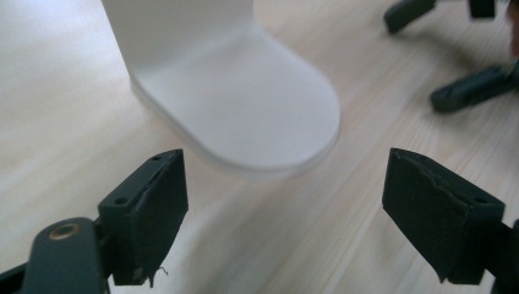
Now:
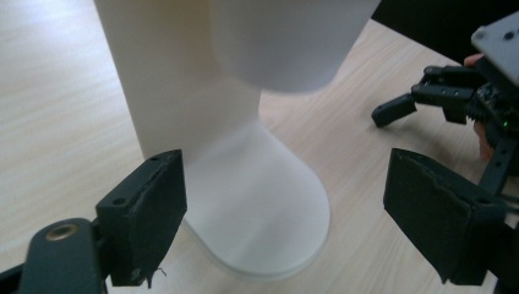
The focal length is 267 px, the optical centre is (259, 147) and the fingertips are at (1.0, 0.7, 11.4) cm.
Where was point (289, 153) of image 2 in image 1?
[292, 54]
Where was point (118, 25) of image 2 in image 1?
out of view
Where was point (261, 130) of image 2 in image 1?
[259, 33]
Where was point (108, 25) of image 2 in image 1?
out of view
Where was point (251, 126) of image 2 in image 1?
[246, 29]
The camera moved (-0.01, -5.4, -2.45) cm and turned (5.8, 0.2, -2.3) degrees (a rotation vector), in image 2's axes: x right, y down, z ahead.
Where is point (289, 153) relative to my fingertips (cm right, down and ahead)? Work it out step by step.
Match in image 1: (292, 54)
Lens distortion: small
With the camera's turn undone = (292, 54) rotated by (-5.8, -0.2, 2.3) degrees = (293, 85)
Parallax in y = 85 − 153 = -68 px
Pixels from centre = 85 − 147 = -62 px
Depth = (focal length × move down − pixels from centre × move ahead) ÷ parallax = (267 × (-5.4) − (-62) × (-2.45)) ÷ (-68) = (-1441.8 − 151.9) ÷ (-68) = -1593.7 ÷ (-68) = 23.4 cm
Right of the camera = (x − centre x) × depth ÷ focal length = (289 − 259) × 23.4 ÷ 267 = 2.6 cm
Down from the camera = (y − centre y) × depth ÷ focal length = (153 − 147) × 23.4 ÷ 267 = 0.5 cm
Offset = (right, down, depth) − fingertips = (2.6, 0.5, 23.4) − (1.0, 0.7, 11.4) = (1.6, -0.2, 12.0) cm
Would the fingertips close on that exact spot? no
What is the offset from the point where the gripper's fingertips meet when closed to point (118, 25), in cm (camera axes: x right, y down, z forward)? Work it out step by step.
Match in image 1: out of view, so can't triangulate
Depth by eye ≈ 12.0 cm
Right of the camera = (x − centre x) × depth ÷ focal length = (118 − 259) × 12.0 ÷ 267 = -6.3 cm
Down from the camera = (y − centre y) × depth ÷ focal length = (25 − 147) × 12.0 ÷ 267 = -5.5 cm
Offset = (right, down, depth) − fingertips = (-6.3, -5.5, 12.0) − (1.0, 0.7, 11.4) = (-7.3, -6.2, 0.6) cm
Would the fingertips close on that exact spot? no
